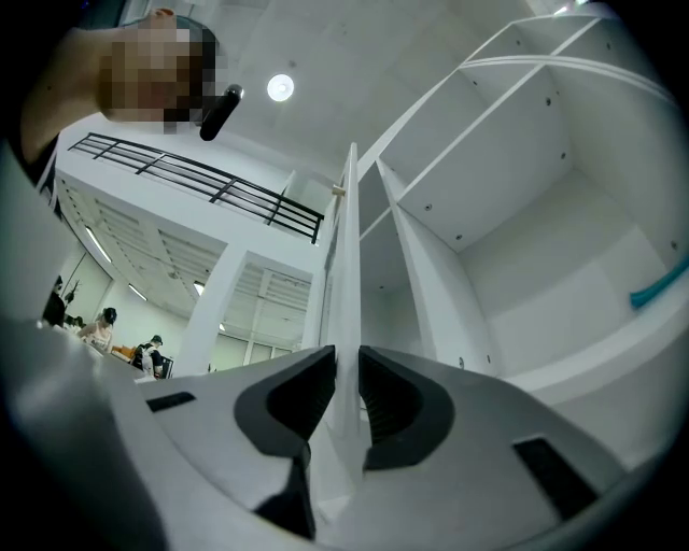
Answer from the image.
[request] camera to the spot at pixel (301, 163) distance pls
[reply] 3539 mm.
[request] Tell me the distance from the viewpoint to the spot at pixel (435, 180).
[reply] 236 mm.
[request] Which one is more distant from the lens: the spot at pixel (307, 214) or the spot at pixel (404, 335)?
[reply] The spot at pixel (307, 214).
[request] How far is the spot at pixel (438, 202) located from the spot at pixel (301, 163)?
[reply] 4334 mm.
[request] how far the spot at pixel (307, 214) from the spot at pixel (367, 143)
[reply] 2263 mm.
